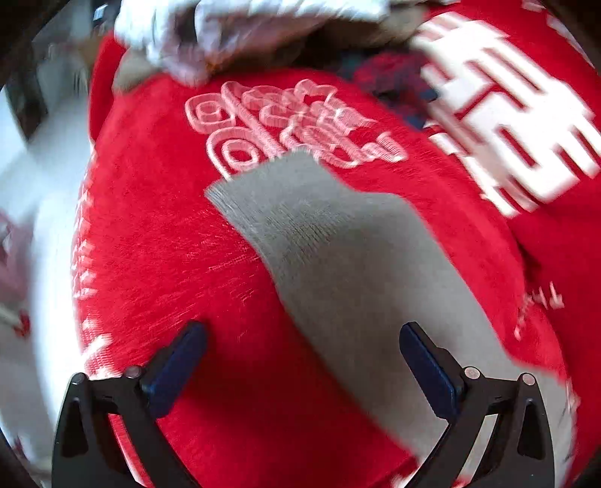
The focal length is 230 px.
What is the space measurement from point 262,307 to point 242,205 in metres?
0.066

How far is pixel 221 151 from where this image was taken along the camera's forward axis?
162mm

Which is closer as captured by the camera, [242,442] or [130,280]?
[242,442]

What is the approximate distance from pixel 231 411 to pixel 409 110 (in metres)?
0.359

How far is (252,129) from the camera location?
0.589 ft

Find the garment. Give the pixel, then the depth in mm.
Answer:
(338, 247), 141 mm

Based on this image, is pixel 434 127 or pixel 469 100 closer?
pixel 469 100

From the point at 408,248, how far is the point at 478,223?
12.6 centimetres

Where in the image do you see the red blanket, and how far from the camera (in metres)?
(157, 233), 0.125 metres

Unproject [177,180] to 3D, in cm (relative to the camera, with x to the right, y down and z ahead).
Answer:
(-9.0, -5.5, 14.4)

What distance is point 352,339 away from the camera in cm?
12.0

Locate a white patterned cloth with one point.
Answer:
[233,29]

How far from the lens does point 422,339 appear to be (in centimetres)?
8.7

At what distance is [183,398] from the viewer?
9.1cm

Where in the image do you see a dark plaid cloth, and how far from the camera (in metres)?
(394,82), 0.230 metres

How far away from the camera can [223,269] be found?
0.124 metres

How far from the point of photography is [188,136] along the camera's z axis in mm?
166

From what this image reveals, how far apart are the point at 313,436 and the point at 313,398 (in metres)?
0.023

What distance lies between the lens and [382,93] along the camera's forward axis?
23.9 centimetres

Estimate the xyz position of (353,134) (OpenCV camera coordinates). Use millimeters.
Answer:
(49, -119, 200)

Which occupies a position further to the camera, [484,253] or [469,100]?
[469,100]
